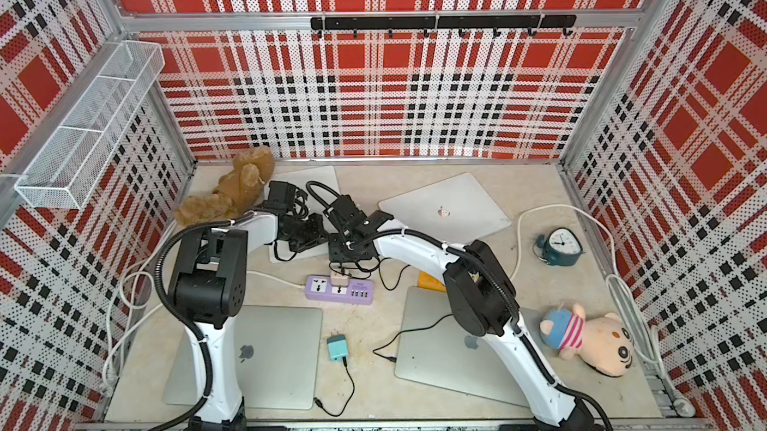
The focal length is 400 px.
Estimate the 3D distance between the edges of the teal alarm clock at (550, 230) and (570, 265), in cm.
9.6
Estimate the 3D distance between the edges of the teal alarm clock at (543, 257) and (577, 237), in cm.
10.0
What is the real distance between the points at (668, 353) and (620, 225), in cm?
31.5
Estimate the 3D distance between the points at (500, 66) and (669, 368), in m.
0.80
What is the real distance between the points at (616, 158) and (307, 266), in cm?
85.4
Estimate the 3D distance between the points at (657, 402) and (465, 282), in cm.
56.7
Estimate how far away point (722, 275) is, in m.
0.75
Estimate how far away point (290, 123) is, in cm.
118.6
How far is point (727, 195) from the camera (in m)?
0.73
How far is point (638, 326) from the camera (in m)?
0.95
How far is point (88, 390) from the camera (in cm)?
82.2
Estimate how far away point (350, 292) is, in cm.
92.9
